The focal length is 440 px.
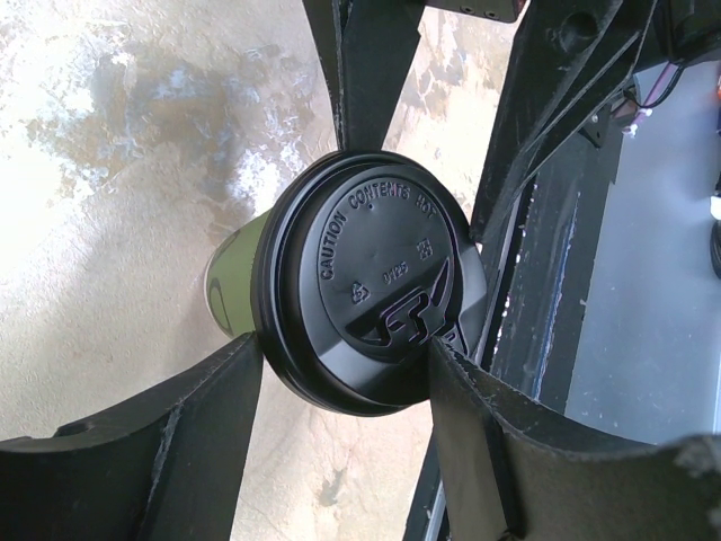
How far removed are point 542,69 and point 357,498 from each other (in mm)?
257

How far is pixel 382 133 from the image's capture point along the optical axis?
7.16 inches

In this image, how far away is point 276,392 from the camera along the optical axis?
0.799 ft

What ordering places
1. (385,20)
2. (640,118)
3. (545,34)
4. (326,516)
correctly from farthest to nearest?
(640,118) → (326,516) → (385,20) → (545,34)

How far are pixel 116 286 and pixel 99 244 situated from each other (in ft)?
0.07

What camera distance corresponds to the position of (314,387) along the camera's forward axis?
131 mm

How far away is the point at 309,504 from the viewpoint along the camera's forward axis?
0.25 m

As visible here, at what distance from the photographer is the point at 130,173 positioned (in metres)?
0.20

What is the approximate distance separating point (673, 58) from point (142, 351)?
49.6cm

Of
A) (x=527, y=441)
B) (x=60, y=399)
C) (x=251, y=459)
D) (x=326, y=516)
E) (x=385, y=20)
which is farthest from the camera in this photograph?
(x=326, y=516)

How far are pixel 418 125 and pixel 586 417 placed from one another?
32.1cm

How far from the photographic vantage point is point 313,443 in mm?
256

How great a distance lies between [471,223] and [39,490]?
0.452ft

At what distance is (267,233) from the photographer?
0.425 ft

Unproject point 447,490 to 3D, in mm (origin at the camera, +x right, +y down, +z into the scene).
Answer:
(21, 56, 114)

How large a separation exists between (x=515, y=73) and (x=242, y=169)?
6.33 inches

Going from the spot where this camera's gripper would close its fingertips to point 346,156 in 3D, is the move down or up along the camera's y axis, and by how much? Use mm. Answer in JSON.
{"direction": "up", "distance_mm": 62}

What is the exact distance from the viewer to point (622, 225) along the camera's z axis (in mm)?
480

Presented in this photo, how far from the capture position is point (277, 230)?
12.8 cm

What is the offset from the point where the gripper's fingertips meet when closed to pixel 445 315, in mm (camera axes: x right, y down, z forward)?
(36, -10, 8)

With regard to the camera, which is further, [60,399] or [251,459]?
[251,459]

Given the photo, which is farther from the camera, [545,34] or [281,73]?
[281,73]

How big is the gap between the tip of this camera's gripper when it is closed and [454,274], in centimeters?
4.8

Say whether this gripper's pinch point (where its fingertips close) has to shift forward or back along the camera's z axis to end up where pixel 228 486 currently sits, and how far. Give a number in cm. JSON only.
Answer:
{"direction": "back", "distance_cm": 3.8}

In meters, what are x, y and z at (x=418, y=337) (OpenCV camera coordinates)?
(0.017, 0.021, 0.148)

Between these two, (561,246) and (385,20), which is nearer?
(385,20)

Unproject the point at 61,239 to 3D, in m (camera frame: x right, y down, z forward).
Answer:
(-0.132, -0.015, 0.187)
